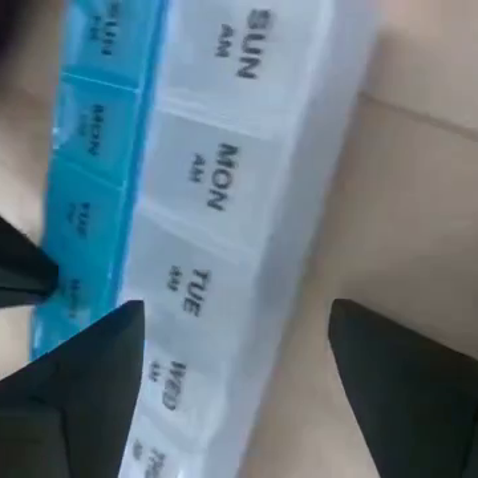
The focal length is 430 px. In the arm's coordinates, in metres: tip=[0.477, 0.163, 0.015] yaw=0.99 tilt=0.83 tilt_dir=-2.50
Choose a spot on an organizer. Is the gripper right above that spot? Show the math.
Organizer: pixel (191, 173)
Going straight down, the gripper lands at: (240, 314)
Gap right in the picture ≈ -0.005 m
Gap up in the picture ≈ 0.035 m
Picture right, in the arm's axes = (cos(yaw), sin(yaw)) = (cos(0.99), sin(0.99)) = (0.549, 0.836)
Picture up, in the arm's axes = (-sin(yaw), cos(yaw)) = (-0.836, 0.549)
Move = gap right × picture right + gap up × picture up = -0.005 × (0.549, 0.836) + 0.035 × (-0.836, 0.549) = (-0.032, 0.015) m
Goal = tip + move = (0.477, 0.163) + (-0.032, 0.015) = (0.445, 0.178) m
Distance to move = √((-0.032)² + 0.015²) = 0.035 m
Lined up (within 0.02 m)? 0.035 ≥ 0.02, so no
